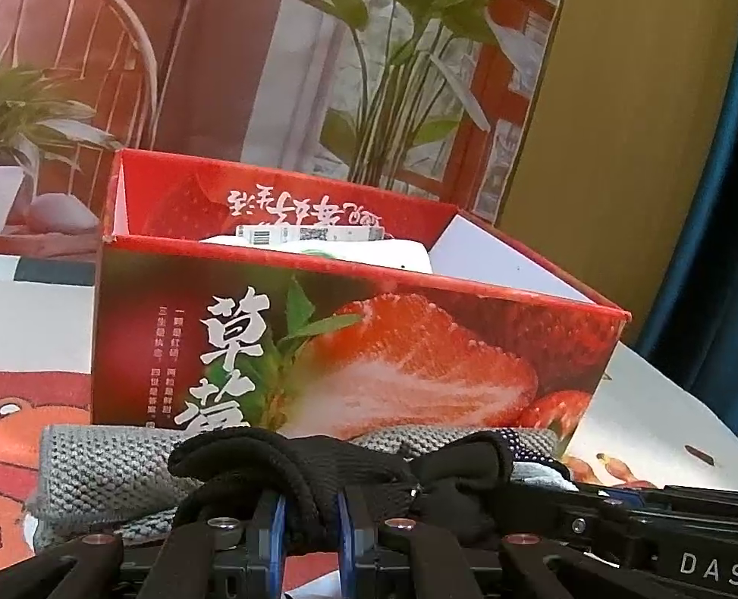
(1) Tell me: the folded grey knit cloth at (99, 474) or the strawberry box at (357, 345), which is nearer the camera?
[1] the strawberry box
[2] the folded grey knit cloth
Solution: [2]
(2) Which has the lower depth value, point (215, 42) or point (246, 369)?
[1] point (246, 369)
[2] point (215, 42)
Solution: [1]
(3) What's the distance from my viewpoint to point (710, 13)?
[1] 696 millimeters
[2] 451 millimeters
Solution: [1]
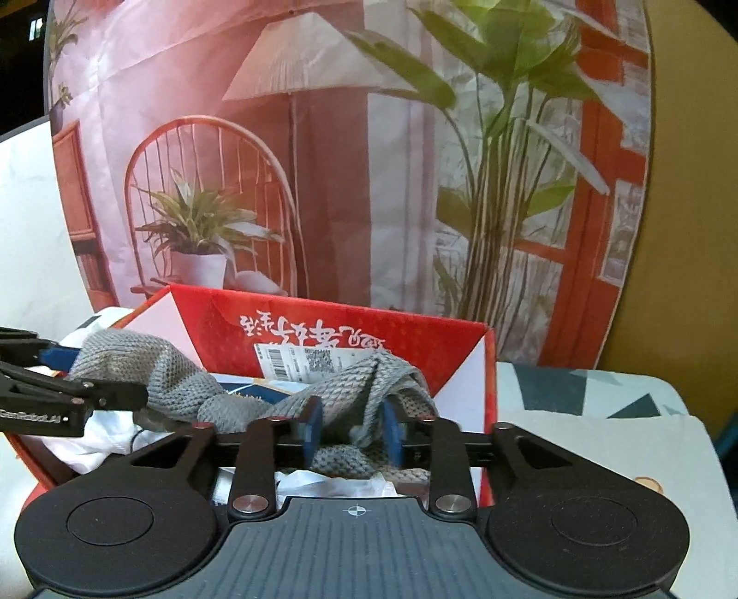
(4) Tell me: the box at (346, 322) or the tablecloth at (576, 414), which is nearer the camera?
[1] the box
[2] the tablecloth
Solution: [1]
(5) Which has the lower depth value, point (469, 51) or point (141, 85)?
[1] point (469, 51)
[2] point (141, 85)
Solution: [1]
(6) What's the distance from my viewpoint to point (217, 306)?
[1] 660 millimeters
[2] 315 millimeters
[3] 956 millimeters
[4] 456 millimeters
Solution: [2]
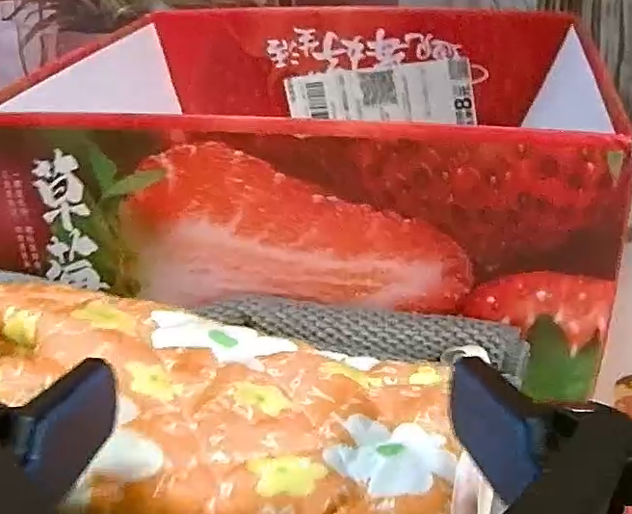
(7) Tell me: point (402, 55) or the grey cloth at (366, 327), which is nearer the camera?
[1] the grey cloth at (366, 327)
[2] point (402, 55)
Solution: [1]
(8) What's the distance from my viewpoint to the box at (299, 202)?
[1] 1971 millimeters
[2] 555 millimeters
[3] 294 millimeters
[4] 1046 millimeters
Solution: [3]
